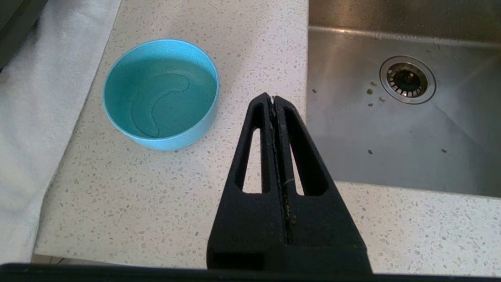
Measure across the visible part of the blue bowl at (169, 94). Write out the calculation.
Real size ≈ 11.5 cm
Endpoints: (104, 87), (217, 100)
Size in pixels = sqrt((217 - 104)^2 + (100 - 87)^2) = 114 px
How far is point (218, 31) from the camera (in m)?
0.388
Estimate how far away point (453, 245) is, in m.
0.287
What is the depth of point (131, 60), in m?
0.305
